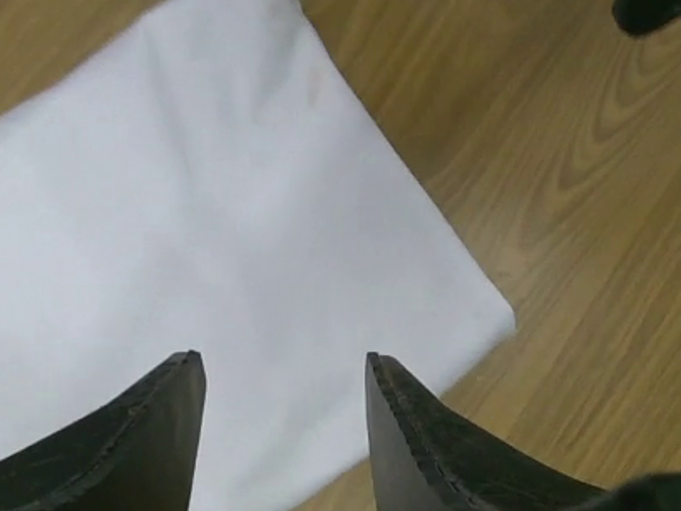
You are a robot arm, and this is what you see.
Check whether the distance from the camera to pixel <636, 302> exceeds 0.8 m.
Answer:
No.
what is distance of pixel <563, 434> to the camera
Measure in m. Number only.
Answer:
0.309
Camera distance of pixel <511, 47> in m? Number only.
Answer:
0.320
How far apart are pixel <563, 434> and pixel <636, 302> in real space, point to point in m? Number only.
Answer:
0.073
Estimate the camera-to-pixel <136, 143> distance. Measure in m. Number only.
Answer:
0.272
